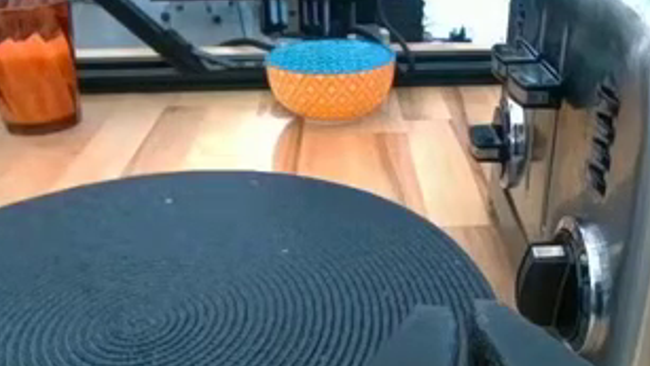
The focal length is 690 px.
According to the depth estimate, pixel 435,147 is 587 millimetres from the camera.
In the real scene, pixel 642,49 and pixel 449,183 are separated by 305 millimetres, point to point.
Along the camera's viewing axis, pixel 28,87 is 627 millimetres out.
